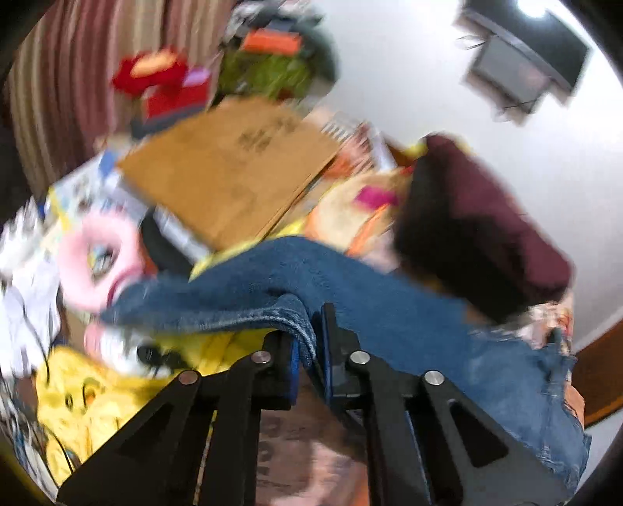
Query: Between pixel (x=118, y=281) and pixel (x=220, y=74), how far is it? Use cm. Roughly is fine. Reply in plain English.
Result: 136 centimeters
Query: Which has the larger depth value, pixel (x=331, y=58) or pixel (x=413, y=253)? Reply in plain English.
Result: Pixel (x=331, y=58) is the farther one.
Query: In this picture, how far from the camera is pixel (x=419, y=215)? Use cm. Roughly is fine. Reply in plain English.
Result: It's roughly 26 centimeters from the lens.
Query: What depth would a depth sensor at the camera report for pixel (x=220, y=74)? Use cm. Roughly is fine. Reply in plain English.
Result: It's roughly 103 centimeters from the lens.
Query: Find the difference in distance from the camera, pixel (x=118, y=281) versus pixel (x=474, y=176). Use cm. Roughly is fine. Reply in plain English.
Result: It's 4 centimeters farther away.
Query: Find the depth of pixel (x=213, y=234). Use cm. Roughly is fine. Reply in plain English.
Result: Depth: 31 centimeters.
